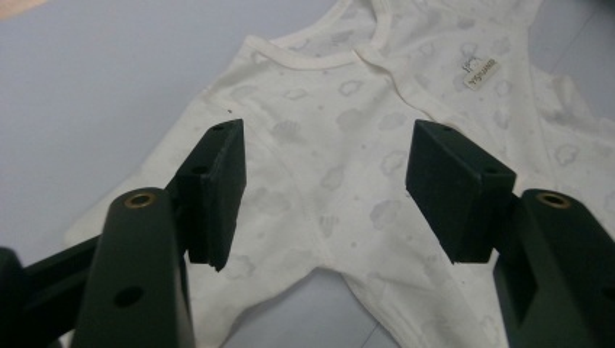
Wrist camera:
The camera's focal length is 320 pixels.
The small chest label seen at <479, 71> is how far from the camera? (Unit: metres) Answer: 0.243 metres
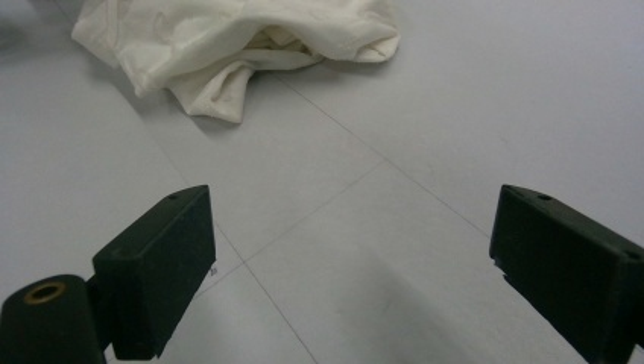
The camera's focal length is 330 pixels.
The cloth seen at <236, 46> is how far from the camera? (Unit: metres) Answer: 0.200 metres
